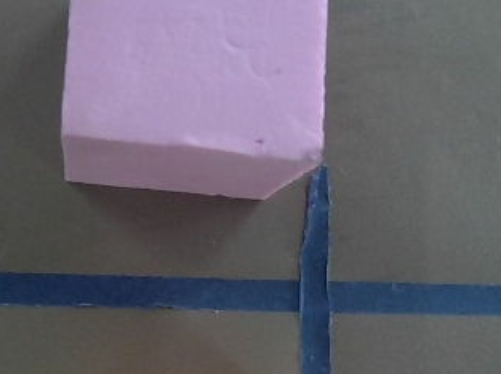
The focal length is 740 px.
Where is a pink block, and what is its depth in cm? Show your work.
Position in the image: (196, 56)
Edge pixels: (69, 39), (324, 60)
Apparent size = sqrt((324 - 69)^2 + (60 - 39)^2) = 256 px
Actual size: about 6.1 cm
Distance from the camera = focal length * actual size / apparent size = 740 * 6.1 / 256 = 17.6 cm
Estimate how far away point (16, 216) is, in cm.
22.3
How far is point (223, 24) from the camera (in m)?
0.178
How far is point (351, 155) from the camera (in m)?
0.239
